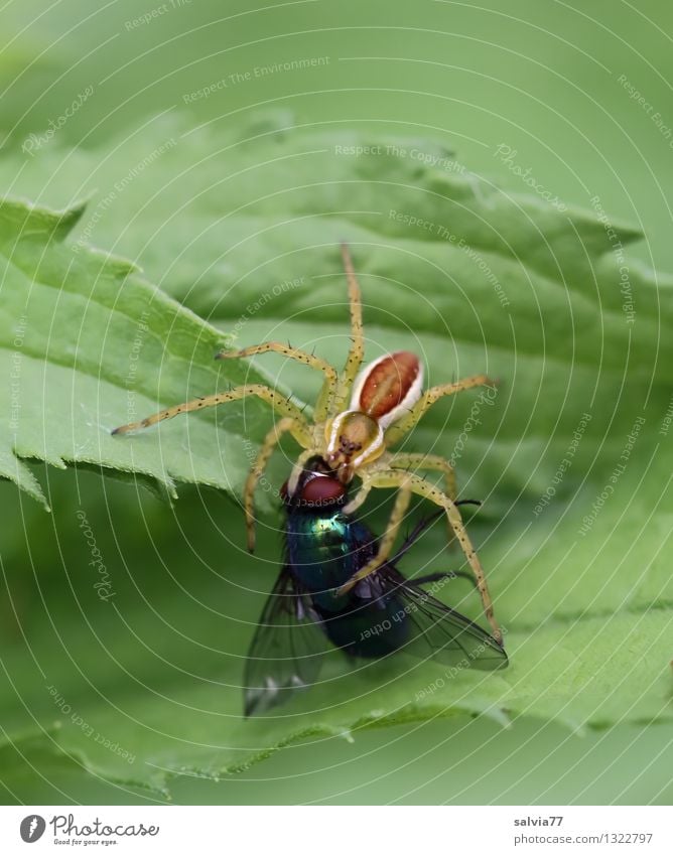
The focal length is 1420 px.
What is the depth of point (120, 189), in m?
0.063
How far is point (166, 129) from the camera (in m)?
0.066
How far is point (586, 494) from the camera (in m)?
0.062
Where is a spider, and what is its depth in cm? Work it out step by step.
Position in the image: (355, 434)
Opposite edges: (219, 352), (500, 630)
Size in pixels = √((500 − 219)² + (630 − 352)²) = 395 px
Actual size ≈ 1.8 cm
Distance = focal length × actual size ÷ size in pixels = 1420 × 1.8 ÷ 395 = 6.5 cm
